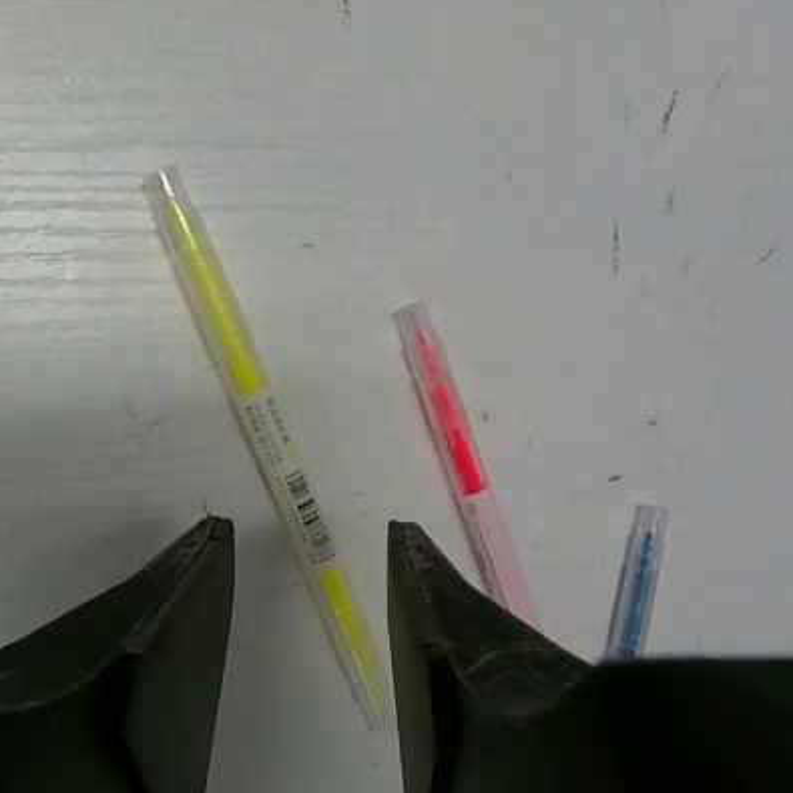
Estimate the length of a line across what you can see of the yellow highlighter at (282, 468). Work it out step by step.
Physical span ~ 15.0 cm
Endpoints: (157, 171), (384, 711)
Span in the image = sqrt((384 - 157)**2 + (711 - 171)**2) = 586 px
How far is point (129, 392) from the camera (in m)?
0.180
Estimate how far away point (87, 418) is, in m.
0.178
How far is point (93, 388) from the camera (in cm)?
17.7
